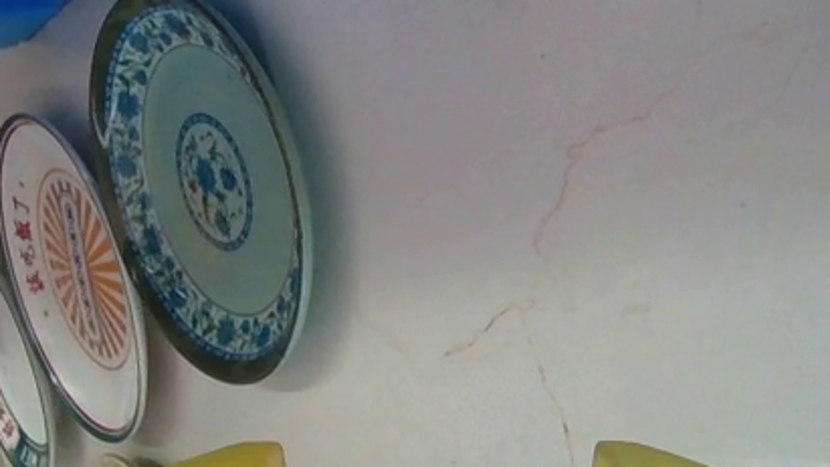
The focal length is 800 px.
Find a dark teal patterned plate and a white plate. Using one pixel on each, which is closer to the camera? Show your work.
Dark teal patterned plate: pixel (196, 158), depth ≈ 31.0 cm
White plate: pixel (79, 308), depth ≈ 44.4 cm
Comparison: 31.0 < 44.4
Answer: dark teal patterned plate
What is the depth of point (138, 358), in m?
0.374
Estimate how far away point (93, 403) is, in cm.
44.1
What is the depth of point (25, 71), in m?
0.433
